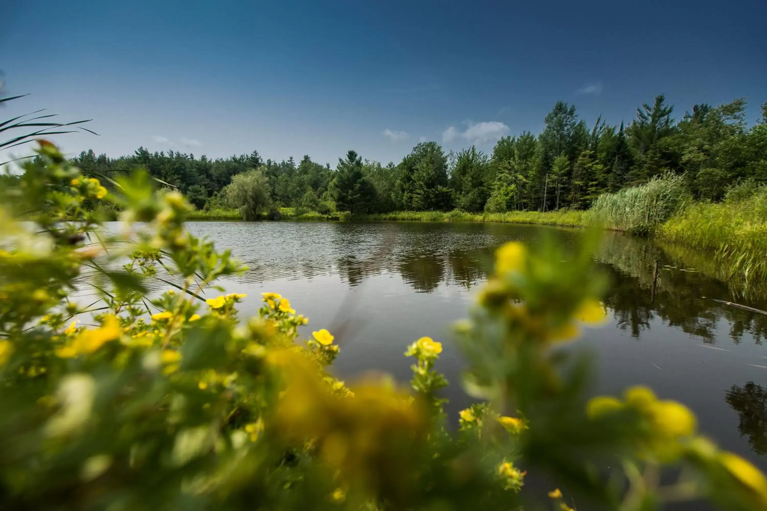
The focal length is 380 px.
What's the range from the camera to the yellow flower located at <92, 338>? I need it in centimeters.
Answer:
~15.5 centimetres
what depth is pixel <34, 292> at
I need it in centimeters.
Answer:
~16.2 centimetres
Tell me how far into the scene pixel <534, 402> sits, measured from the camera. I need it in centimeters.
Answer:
~15.0 centimetres
